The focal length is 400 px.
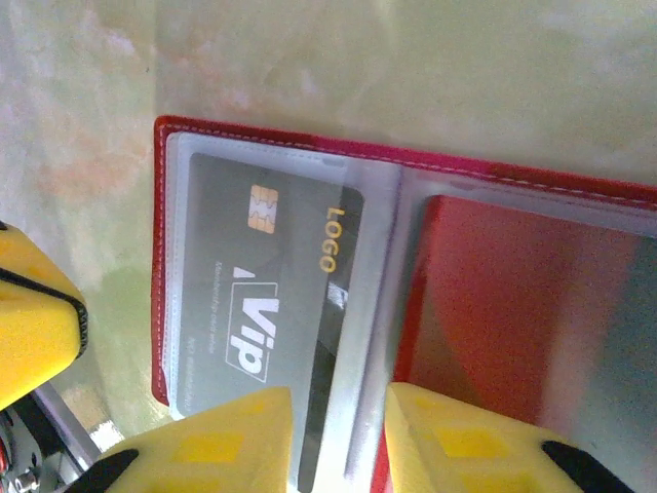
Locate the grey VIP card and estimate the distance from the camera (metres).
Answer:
(258, 299), 0.111 metres

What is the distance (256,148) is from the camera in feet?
0.35

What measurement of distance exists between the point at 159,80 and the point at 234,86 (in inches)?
1.38

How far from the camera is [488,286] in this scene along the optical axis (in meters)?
0.08

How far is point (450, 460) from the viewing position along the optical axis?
2.36 inches

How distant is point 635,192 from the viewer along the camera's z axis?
69 mm

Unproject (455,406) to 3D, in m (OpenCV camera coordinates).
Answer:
(0.024, 0.031, 0.077)

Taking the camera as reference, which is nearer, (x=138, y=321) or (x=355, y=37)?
(x=355, y=37)

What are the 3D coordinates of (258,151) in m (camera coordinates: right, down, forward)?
(-0.019, -0.025, 0.106)

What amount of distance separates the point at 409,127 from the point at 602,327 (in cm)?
5.5

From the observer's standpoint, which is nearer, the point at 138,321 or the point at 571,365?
the point at 571,365

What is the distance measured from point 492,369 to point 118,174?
14.7 centimetres

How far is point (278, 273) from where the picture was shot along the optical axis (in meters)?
0.11

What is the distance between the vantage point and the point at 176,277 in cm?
12.8

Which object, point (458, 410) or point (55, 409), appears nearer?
point (458, 410)

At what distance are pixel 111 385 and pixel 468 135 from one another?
18.9cm

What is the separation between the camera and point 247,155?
108 mm

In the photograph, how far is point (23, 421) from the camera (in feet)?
0.76
